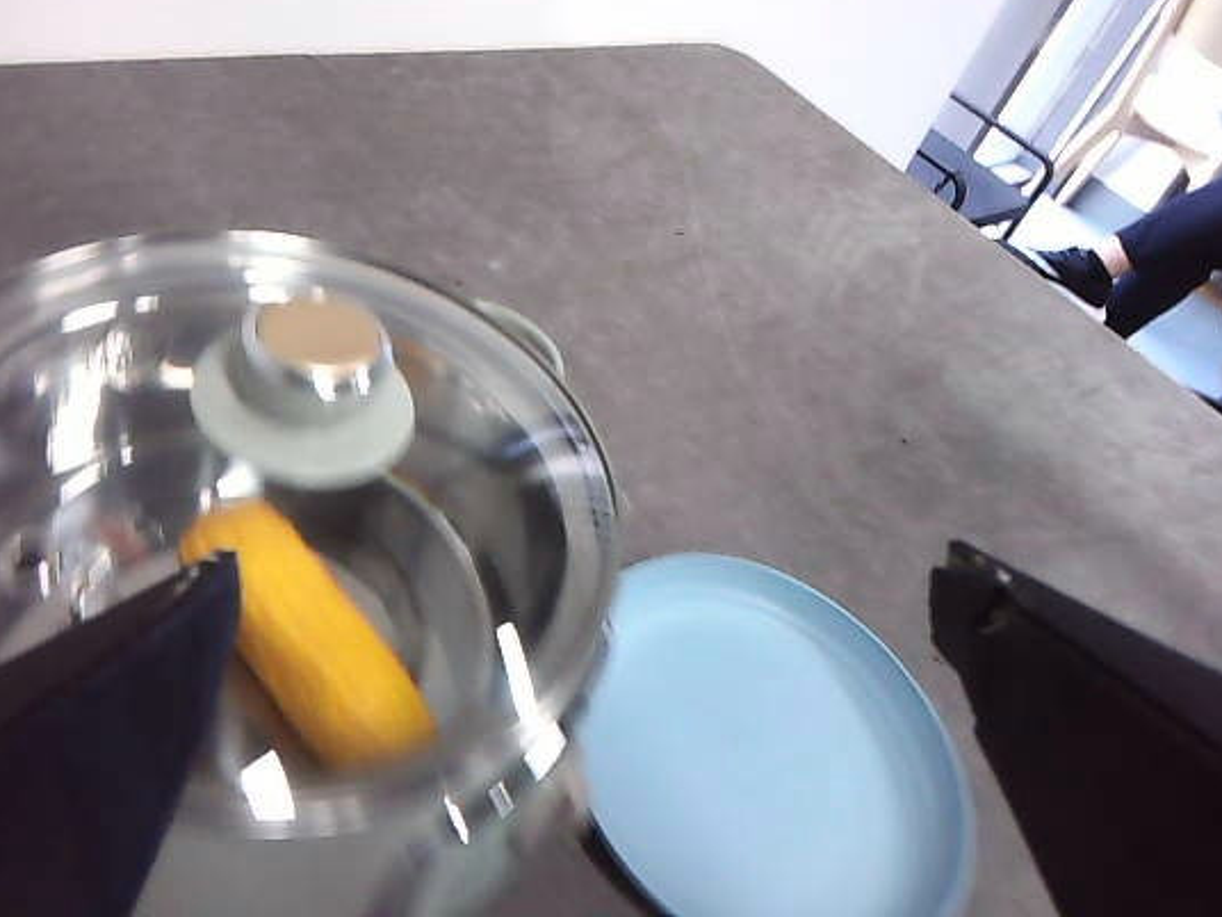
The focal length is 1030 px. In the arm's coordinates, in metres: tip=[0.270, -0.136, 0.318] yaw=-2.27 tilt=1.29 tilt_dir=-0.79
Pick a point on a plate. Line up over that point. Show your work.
Plate: at (774, 767)
Where the gripper would land: below the picture
Offset right in the picture ≈ 0.178 m
Offset up in the picture ≈ 0.181 m
Picture right, in the arm's axes = (cos(yaw), sin(yaw)) = (cos(-2.27), sin(-2.27)) = (-0.644, -0.765)
Picture up, in the arm's axes = (-sin(yaw), cos(yaw)) = (0.765, -0.644)
Move = offset right · picture right + offset up · picture up = 0.178 · (-0.644, -0.765) + 0.181 · (0.765, -0.644) = (0.024, -0.253) m
Target = tip + move = (0.270, -0.136) + (0.024, -0.253) = (0.294, -0.389) m
Distance to move = √(0.024² + (-0.253)²) = 0.254 m
Already lined up (within 0.02 m)? 0.254 ≥ 0.02, so no
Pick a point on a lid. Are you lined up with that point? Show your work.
Lid: at (135, 382)
Where the gripper would land: below the picture
Offset right in the picture ≈ -0.121 m
Offset up in the picture ≈ 0.213 m
Picture right, in the arm's axes = (cos(yaw), sin(yaw)) = (cos(-2.27), sin(-2.27)) = (-0.644, -0.765)
Picture up, in the arm's axes = (-sin(yaw), cos(yaw)) = (0.765, -0.644)
Move = offset right · picture right + offset up · picture up = -0.121 · (-0.644, -0.765) + 0.213 · (0.765, -0.644) = (0.241, -0.045) m
Target = tip + move = (0.270, -0.136) + (0.241, -0.045) = (0.511, -0.181) m
Distance to move = √(0.241² + (-0.045)²) = 0.245 m
Lined up (within 0.02 m)? 0.245 ≥ 0.02, so no
